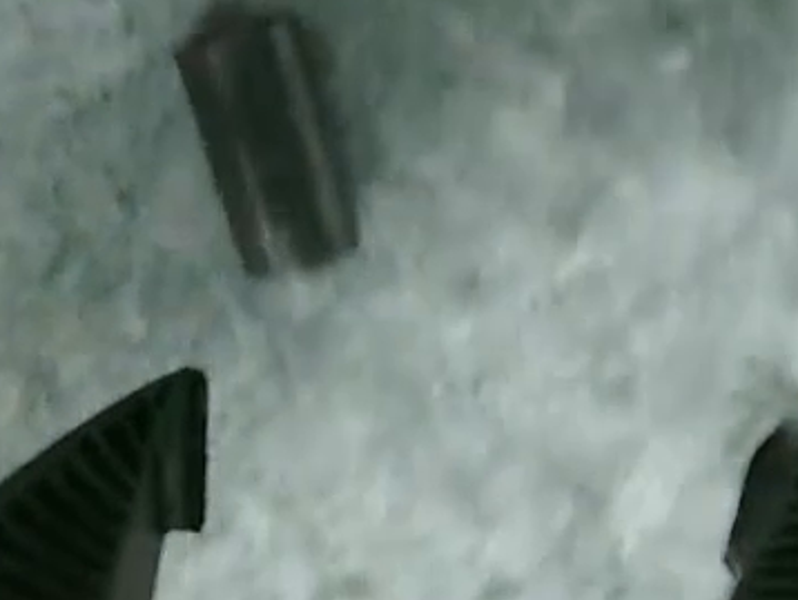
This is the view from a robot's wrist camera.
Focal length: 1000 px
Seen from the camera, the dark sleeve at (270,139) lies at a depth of 14.1 cm.
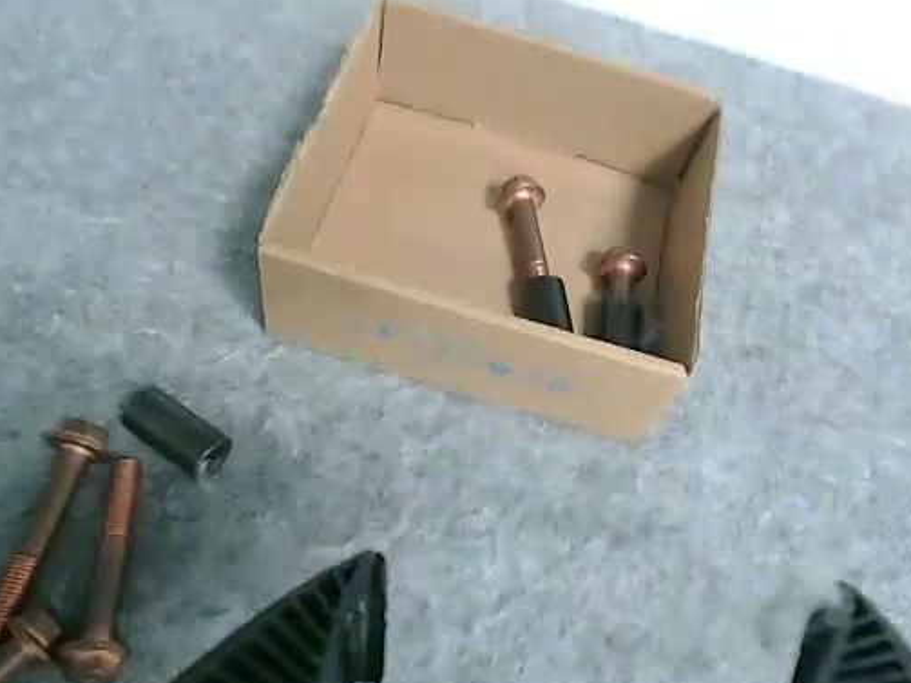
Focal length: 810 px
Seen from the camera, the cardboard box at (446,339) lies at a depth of 29.1 cm.
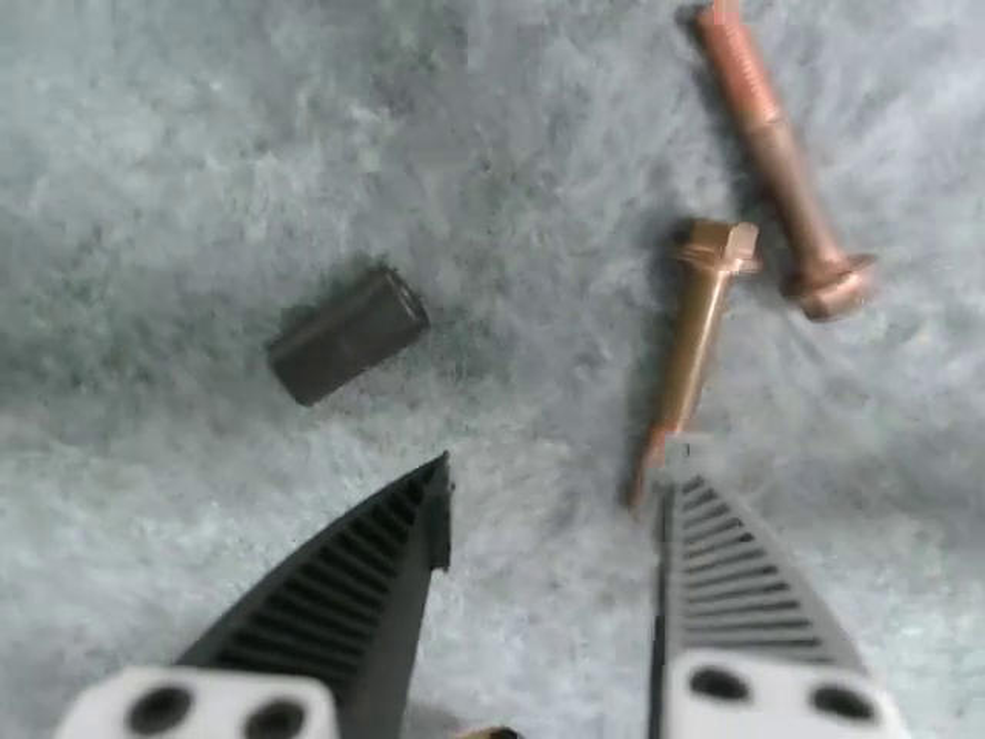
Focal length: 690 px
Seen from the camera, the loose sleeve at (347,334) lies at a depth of 15.6 cm.
